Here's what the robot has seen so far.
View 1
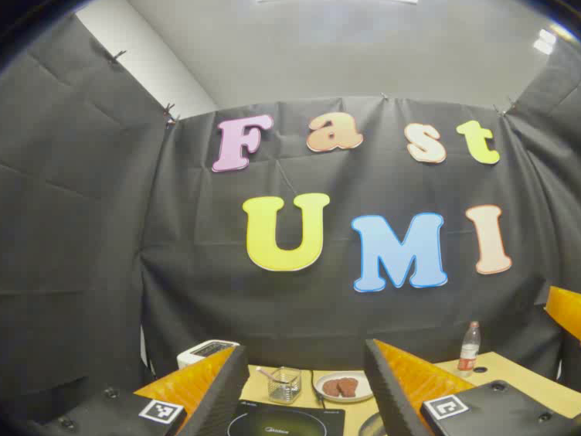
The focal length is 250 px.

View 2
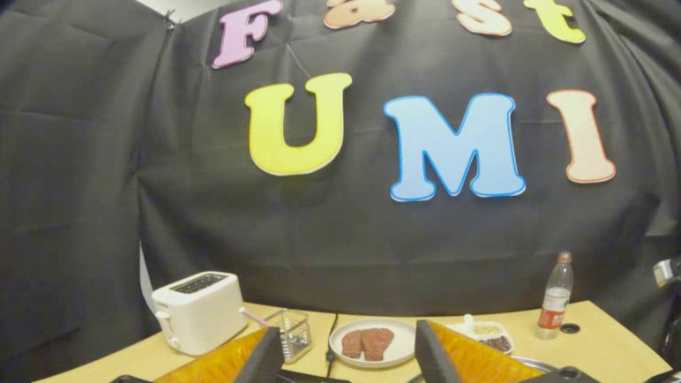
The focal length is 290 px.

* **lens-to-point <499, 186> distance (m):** 0.654
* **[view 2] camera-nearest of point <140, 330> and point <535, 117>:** point <535, 117>
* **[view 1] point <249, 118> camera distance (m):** 1.199
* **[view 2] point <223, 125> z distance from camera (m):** 0.866
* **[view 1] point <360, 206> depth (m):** 0.945
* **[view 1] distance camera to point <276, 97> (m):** 2.412
